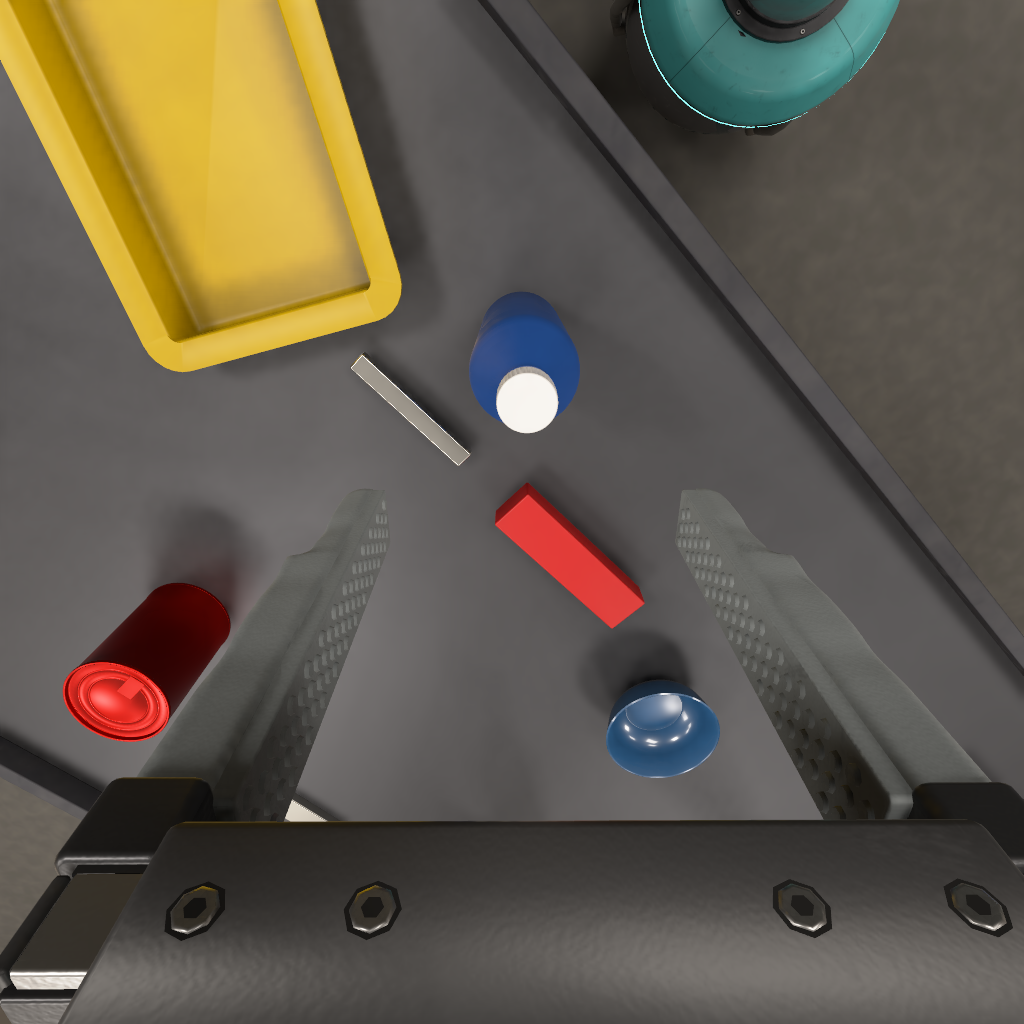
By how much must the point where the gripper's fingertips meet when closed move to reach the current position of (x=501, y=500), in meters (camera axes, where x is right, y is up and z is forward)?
(-0.016, 0.013, 0.424)

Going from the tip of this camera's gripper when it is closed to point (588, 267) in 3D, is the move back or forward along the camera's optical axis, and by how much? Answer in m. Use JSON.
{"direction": "forward", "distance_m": 0.334}

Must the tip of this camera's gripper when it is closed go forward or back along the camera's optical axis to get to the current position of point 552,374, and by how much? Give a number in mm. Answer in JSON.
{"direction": "forward", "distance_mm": 171}

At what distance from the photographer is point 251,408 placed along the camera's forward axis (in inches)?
21.78

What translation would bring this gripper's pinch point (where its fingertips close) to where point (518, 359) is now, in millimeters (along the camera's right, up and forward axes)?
(-2, 86, 167)

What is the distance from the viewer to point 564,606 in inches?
25.37

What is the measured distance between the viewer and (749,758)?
2.420 feet

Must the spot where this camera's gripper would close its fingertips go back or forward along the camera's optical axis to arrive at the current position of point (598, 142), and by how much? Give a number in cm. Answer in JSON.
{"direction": "forward", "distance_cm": 27.8}

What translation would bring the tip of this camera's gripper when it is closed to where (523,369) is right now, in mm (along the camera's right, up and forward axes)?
(0, 75, 141)

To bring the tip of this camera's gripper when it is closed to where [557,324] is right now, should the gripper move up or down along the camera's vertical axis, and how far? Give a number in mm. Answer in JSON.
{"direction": "up", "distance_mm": 116}

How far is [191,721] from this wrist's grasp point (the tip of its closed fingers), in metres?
0.102

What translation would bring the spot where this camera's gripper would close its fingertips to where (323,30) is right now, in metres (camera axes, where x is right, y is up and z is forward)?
(-0.130, 0.318, 0.227)

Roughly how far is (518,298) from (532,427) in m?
0.182

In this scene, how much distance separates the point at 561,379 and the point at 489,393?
4.3 cm

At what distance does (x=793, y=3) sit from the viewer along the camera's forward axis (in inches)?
28.51

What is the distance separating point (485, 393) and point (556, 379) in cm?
4.5

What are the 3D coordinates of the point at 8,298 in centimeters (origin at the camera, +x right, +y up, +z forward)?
(-43.0, 18.2, 51.3)

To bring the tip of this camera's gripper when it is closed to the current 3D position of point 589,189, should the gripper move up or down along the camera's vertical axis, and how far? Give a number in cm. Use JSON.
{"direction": "up", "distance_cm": 25.8}

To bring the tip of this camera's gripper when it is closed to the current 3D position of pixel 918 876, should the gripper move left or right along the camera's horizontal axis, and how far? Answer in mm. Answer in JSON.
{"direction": "right", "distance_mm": 31}

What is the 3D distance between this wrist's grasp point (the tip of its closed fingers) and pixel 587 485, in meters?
0.424
